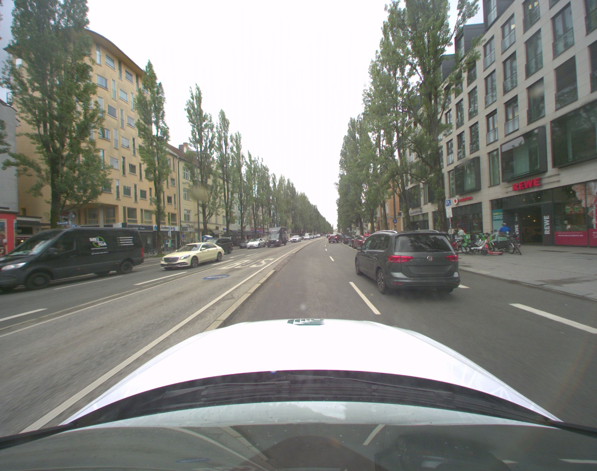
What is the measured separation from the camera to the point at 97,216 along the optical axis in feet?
97.8

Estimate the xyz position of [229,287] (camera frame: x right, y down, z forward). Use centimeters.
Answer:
(-210, 151, 640)

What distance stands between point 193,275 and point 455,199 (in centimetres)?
2716

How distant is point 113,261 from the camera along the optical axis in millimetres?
11999

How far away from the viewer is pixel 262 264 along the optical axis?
39.3 ft

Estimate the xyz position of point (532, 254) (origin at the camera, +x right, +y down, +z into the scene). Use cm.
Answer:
(1190, 107, 1157)

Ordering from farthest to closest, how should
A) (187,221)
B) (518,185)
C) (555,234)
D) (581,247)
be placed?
(187,221)
(518,185)
(555,234)
(581,247)

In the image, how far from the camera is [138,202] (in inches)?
1182

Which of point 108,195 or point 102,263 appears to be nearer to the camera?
point 102,263

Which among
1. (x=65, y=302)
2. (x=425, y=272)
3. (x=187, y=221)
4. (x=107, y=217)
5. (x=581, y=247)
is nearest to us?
(x=425, y=272)

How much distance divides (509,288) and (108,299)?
10.6 m

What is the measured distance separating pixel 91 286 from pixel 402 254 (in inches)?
455

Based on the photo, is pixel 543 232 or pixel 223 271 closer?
pixel 223 271

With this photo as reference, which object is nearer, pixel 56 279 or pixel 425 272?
pixel 425 272

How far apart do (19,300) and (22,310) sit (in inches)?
86.2

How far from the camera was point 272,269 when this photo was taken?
30.9 ft

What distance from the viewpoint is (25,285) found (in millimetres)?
9856

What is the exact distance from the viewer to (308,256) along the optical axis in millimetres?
16459

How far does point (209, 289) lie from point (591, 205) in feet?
69.6

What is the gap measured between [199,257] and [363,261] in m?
10.8

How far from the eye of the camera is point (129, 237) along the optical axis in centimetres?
1308

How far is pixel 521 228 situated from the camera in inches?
704

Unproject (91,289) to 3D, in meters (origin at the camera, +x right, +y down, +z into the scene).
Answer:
(-7.76, 2.02, 8.20)
